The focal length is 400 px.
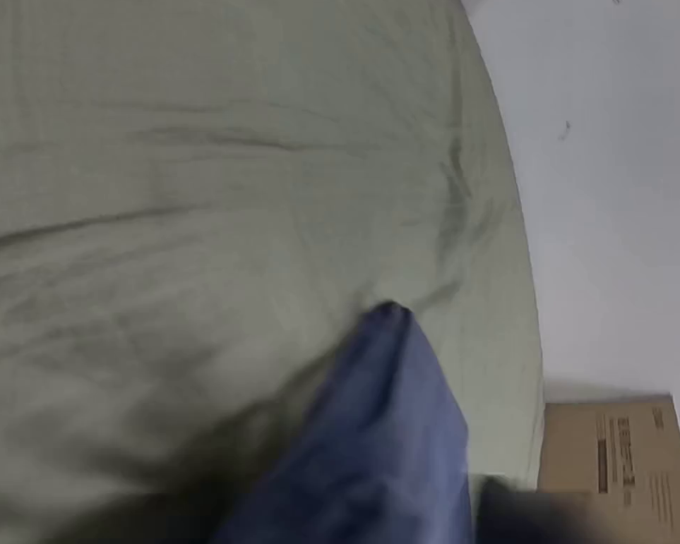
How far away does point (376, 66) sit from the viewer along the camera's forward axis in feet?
0.717

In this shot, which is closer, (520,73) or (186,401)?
(186,401)

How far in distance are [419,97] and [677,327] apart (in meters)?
1.237

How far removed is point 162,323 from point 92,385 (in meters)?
0.021

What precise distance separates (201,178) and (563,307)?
124.6cm

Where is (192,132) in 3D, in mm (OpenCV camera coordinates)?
(-38, -37, 97)

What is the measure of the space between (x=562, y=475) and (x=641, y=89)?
1109 mm

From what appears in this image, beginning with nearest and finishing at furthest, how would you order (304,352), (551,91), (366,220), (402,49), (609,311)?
(304,352) < (366,220) < (402,49) < (551,91) < (609,311)

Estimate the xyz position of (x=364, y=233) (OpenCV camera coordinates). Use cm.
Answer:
(1.1, -1.7, 17.3)

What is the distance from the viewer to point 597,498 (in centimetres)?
86.2

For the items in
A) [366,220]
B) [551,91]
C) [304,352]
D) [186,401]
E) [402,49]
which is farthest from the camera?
[551,91]

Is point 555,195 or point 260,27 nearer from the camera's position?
point 260,27

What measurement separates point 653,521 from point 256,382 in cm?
122.6

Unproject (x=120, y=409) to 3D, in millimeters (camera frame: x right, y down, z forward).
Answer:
(-44, 27, 70)

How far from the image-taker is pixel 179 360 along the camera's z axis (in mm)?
85

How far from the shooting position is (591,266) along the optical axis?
3.347ft

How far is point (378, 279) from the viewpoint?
176 millimetres

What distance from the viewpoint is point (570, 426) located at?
114.6 cm

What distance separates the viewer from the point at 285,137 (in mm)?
133

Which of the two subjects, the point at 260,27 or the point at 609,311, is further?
the point at 609,311

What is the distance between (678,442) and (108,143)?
148.0 cm

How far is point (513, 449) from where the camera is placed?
48.4cm

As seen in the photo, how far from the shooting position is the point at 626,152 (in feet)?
2.784
